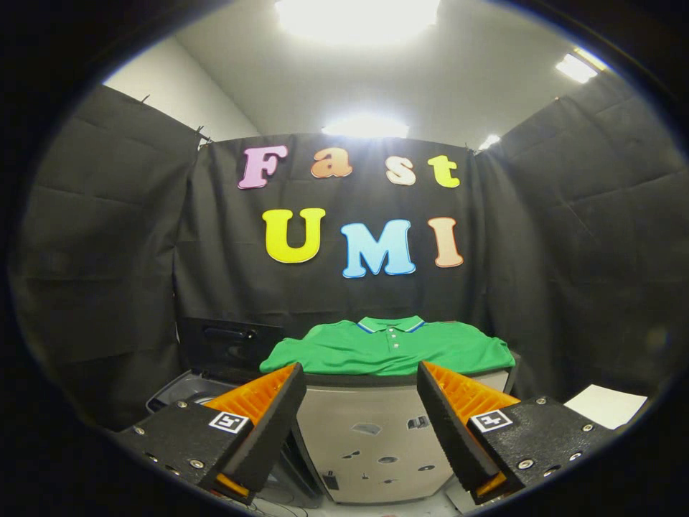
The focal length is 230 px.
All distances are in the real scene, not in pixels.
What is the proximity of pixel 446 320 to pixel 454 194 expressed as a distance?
0.81m

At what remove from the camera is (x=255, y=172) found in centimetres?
123.2

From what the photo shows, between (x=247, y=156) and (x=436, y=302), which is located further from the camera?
(x=247, y=156)

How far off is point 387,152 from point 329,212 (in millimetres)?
596

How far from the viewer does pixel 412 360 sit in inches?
12.31

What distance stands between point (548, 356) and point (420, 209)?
3.466 ft

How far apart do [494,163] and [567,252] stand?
762 mm

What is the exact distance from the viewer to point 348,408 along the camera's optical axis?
284mm

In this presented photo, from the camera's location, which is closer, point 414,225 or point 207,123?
point 414,225

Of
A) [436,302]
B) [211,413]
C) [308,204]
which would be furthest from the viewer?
[308,204]

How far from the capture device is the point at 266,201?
121.7 centimetres

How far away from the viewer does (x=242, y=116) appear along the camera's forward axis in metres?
2.11

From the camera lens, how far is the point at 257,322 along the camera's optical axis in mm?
1060

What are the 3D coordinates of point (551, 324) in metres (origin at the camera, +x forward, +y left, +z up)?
(0.636, -0.829, -0.298)

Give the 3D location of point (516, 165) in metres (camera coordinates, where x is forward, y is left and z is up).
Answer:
(0.896, -0.879, 0.580)

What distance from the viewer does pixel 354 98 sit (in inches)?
83.99

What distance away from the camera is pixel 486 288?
41.43 inches

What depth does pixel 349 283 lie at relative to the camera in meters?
1.15

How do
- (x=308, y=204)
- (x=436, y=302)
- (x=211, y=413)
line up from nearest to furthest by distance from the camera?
(x=211, y=413) → (x=436, y=302) → (x=308, y=204)

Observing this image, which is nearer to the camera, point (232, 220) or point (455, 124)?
point (232, 220)

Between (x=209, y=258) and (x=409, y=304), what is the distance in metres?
1.04

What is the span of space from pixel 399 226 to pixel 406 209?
0.411ft

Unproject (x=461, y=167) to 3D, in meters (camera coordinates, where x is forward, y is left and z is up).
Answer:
(1.279, -0.733, 0.686)
